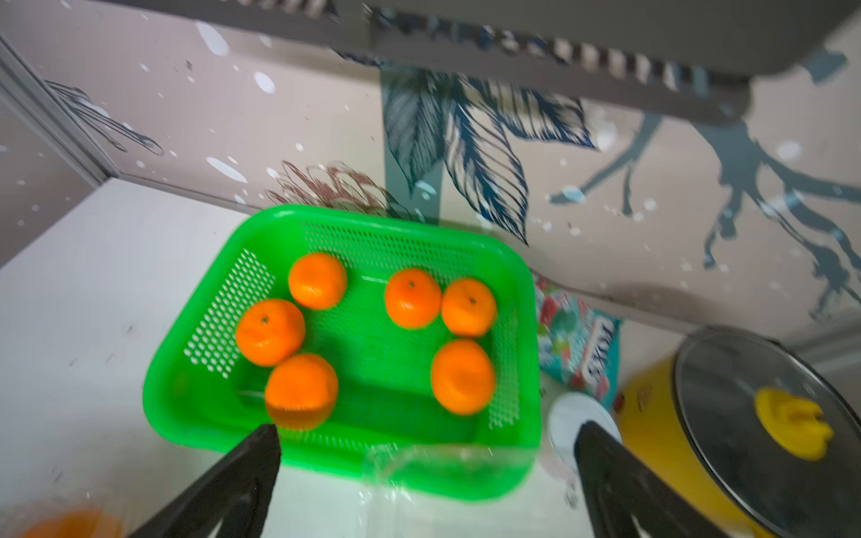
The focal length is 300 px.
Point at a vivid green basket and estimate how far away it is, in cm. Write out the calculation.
Position in the image: (204, 385)
Opposite edges: (330, 473), (378, 217)
Apparent size = √((378 - 330)² + (473 - 217)²) = 260 px
Physical size ≈ 26.6 cm
Depth = focal length × physical size / apparent size = 300 × 26.6 / 260 = 30.7 cm
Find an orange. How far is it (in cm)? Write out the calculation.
Position in the image: (462, 368)
Opposite edges: (431, 377), (495, 377)
Apparent size = 495 - 431 = 64 px
Physical size ≈ 7.2 cm
Depth = focal length × physical size / apparent size = 300 × 7.2 / 64 = 33.8 cm
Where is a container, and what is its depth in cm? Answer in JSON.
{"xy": [733, 421], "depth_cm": 26.4}
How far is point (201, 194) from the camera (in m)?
0.558
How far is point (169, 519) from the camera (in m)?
0.060
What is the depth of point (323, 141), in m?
0.418
